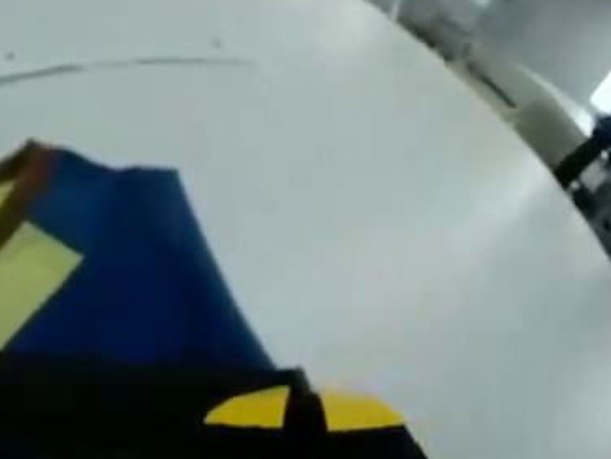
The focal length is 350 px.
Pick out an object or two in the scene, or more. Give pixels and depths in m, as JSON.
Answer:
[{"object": "garment", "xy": [56, 352], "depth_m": 0.105}]

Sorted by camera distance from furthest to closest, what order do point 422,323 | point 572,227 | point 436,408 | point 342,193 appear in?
1. point 572,227
2. point 342,193
3. point 422,323
4. point 436,408

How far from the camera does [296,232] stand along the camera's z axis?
0.645ft

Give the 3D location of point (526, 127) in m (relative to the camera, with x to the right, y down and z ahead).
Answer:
(1.288, -0.607, 1.686)

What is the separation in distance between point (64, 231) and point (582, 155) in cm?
85.7

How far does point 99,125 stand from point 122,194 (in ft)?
0.23

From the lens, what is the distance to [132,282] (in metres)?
0.14

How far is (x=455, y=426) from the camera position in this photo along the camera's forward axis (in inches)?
6.12

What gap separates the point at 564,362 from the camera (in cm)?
21.9

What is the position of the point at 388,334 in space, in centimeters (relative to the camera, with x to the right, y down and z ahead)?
(4.5, 5.6, 17.7)

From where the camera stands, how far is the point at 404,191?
0.26 metres

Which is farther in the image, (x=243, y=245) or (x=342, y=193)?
(x=342, y=193)

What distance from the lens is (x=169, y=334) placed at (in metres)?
0.13

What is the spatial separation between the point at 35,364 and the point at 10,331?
0.02 m

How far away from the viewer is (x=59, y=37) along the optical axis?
23.4cm

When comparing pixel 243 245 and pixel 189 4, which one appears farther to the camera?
pixel 189 4

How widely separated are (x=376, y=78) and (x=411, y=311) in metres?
0.30

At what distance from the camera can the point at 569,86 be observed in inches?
123.09
